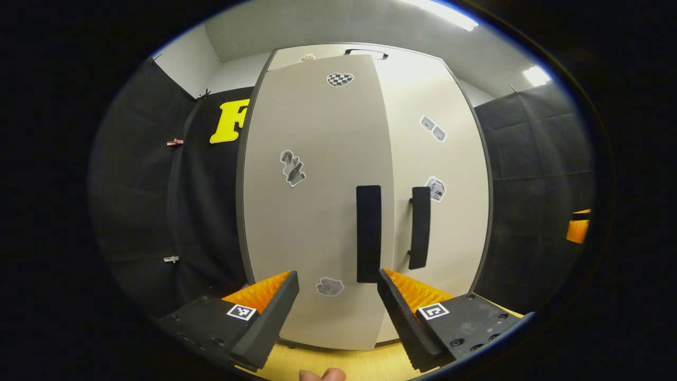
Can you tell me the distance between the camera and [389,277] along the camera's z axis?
0.12 m

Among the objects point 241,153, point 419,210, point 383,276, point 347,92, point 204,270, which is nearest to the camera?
point 383,276

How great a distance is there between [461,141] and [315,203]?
0.30 metres

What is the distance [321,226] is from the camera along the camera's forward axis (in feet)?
0.77

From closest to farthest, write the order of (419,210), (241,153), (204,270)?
(419,210) < (241,153) < (204,270)

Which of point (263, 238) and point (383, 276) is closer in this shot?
point (383, 276)

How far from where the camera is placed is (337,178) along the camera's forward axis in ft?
0.76

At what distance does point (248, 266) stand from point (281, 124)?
0.30 metres

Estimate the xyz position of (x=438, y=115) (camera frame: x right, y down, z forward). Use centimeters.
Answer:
(19.1, -16.6, 24.6)

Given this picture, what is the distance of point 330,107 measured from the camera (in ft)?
0.78

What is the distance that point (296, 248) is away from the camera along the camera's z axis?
0.24m

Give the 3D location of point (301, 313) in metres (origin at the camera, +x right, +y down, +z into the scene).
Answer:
(-0.069, 0.257, 0.238)

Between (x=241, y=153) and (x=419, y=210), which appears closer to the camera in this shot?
(x=419, y=210)

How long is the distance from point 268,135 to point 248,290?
266mm

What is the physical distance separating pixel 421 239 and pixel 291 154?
232 mm

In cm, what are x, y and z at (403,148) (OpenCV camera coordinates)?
(9.6, -7.4, 22.7)

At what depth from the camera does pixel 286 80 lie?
26.5cm

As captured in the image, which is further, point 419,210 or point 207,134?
point 207,134

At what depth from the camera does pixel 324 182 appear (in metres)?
0.23

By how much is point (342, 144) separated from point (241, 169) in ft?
0.63

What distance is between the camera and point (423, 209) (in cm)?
19.2

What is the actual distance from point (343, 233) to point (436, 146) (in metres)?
0.22

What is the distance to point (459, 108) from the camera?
0.840 feet
